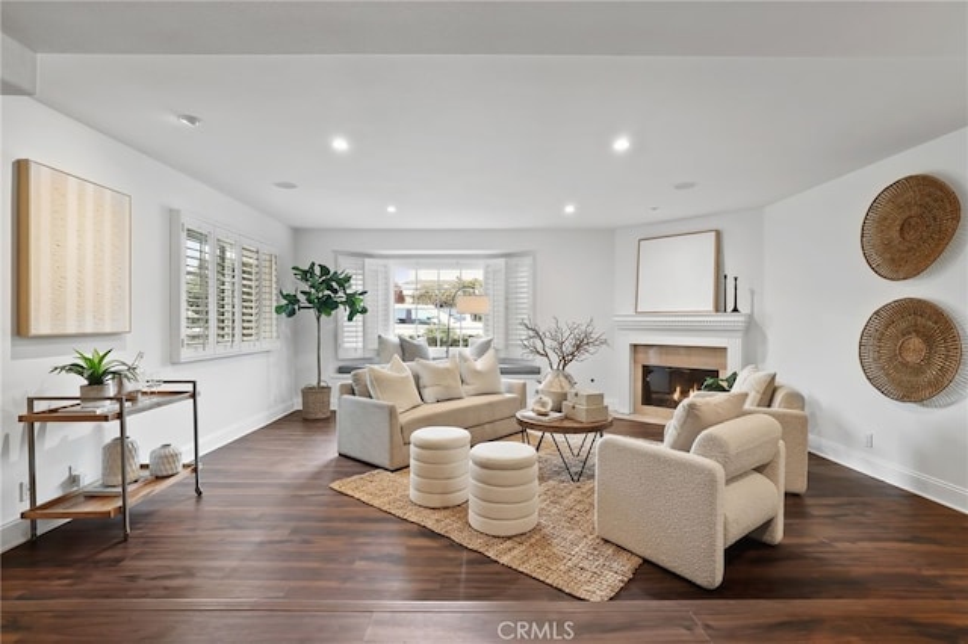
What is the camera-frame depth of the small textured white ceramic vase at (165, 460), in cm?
307.5
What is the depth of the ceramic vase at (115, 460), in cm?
283.3
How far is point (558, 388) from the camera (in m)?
3.760
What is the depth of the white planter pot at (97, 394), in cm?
271.7
